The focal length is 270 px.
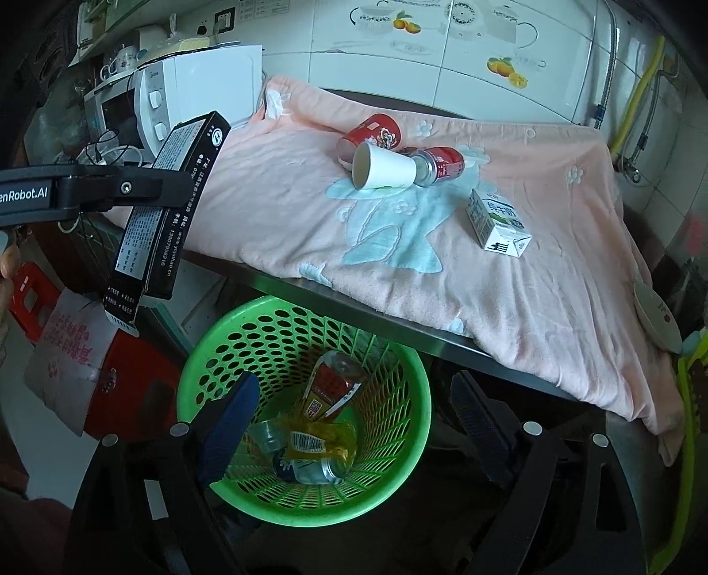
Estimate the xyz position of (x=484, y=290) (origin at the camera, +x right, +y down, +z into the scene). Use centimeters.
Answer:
(14.5, -1.2, 27.7)

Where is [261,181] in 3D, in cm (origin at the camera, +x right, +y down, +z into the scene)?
(-14.5, -18.9, 38.5)

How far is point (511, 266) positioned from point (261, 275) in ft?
1.01

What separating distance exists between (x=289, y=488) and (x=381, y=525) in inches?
23.20

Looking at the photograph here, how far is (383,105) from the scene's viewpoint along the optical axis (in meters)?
0.52

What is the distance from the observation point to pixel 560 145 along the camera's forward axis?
0.38 metres

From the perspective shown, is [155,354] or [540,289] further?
[155,354]

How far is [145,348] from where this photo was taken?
1.664ft

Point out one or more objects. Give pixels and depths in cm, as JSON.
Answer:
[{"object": "yellow wrapper", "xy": [321, 442], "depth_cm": 33.3}, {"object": "green basket", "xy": [398, 367], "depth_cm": 31.2}, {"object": "red-labelled bottle", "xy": [332, 387], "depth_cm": 33.6}]

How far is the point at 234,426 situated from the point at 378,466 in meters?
0.25

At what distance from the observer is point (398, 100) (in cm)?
50.5

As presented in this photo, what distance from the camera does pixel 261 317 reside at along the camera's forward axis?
1.088 ft

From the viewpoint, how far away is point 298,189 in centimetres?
37.5

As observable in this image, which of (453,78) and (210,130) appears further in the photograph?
(453,78)

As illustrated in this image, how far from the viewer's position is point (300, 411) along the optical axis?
359 millimetres

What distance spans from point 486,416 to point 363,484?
0.23 meters

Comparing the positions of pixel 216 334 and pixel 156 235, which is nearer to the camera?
pixel 156 235

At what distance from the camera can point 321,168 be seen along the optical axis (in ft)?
1.42
